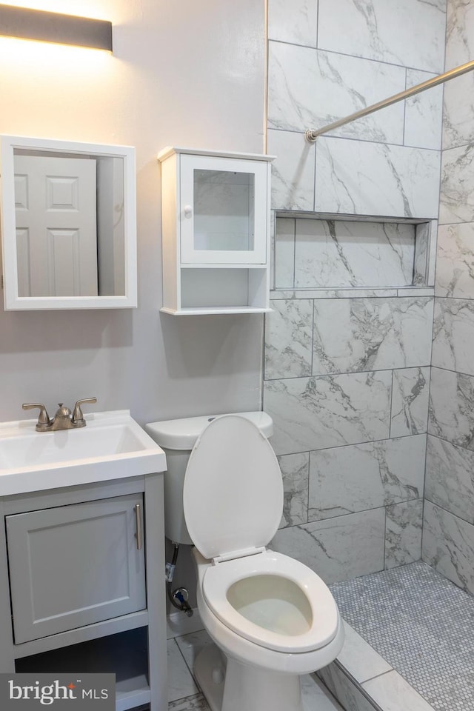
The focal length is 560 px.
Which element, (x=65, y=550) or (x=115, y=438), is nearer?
(x=65, y=550)

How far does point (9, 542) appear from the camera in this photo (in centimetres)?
150

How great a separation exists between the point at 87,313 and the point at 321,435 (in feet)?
3.54

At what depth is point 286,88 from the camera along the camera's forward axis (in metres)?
2.12

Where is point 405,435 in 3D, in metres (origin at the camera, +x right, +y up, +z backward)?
(0.77, -0.36, -2.57)

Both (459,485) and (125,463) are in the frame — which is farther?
(459,485)

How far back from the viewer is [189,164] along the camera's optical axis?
6.02 ft

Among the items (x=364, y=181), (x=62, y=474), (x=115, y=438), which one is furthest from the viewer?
(x=364, y=181)

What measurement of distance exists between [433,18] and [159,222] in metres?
1.50

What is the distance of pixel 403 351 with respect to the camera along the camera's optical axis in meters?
2.52

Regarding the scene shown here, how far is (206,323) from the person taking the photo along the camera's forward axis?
210 cm

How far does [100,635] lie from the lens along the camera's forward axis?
166 centimetres

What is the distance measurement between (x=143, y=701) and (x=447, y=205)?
223cm

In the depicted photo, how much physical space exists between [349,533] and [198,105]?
1847 mm

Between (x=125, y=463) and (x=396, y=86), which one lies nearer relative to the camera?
(x=125, y=463)

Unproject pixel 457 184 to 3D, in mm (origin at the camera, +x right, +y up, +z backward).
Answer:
(945, 735, -2408)

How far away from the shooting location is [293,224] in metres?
2.29

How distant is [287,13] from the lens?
207 cm

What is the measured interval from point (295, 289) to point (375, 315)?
423 millimetres

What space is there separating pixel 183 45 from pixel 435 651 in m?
2.32

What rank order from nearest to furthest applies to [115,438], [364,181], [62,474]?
[62,474], [115,438], [364,181]

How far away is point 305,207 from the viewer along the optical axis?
2.21 m

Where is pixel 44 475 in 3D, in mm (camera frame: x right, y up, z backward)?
(-513, -318, -1492)
